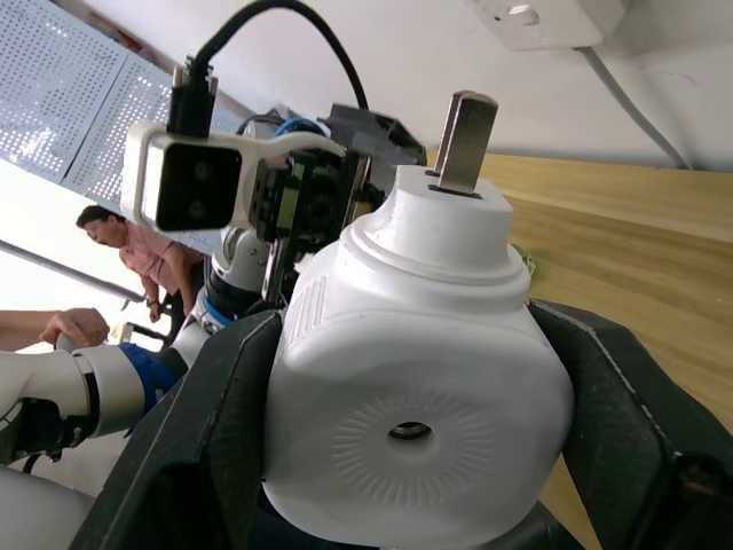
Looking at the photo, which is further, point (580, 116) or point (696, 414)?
point (580, 116)

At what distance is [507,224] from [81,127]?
1.299 meters

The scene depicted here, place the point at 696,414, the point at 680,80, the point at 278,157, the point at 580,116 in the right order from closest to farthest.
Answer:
the point at 696,414 < the point at 278,157 < the point at 680,80 < the point at 580,116

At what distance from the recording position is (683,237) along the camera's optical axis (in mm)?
340

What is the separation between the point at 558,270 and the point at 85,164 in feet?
3.842

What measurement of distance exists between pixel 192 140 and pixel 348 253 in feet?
0.469

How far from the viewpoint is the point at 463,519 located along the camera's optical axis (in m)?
0.091

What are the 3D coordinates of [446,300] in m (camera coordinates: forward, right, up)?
(0.074, 0.013, -0.005)

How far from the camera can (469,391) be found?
7.5 centimetres

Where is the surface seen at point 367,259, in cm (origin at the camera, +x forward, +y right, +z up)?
(8.0, 0.0, 0.2)

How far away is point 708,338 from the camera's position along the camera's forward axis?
0.986 ft

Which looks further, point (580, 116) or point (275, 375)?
point (580, 116)

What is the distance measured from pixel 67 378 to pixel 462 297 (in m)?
0.331

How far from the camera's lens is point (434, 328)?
0.072 m

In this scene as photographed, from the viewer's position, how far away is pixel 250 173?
0.213m

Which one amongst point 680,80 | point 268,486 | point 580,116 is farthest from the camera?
point 580,116

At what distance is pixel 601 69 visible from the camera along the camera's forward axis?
1.057 ft

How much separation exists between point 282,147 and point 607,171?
339mm

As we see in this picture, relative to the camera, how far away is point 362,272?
0.080 m

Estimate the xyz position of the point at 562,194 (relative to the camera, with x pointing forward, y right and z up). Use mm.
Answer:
(459, 201, 80)

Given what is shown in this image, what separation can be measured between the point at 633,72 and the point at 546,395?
1.056ft

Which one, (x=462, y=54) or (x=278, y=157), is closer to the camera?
(x=278, y=157)

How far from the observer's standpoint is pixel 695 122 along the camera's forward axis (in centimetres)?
32.1
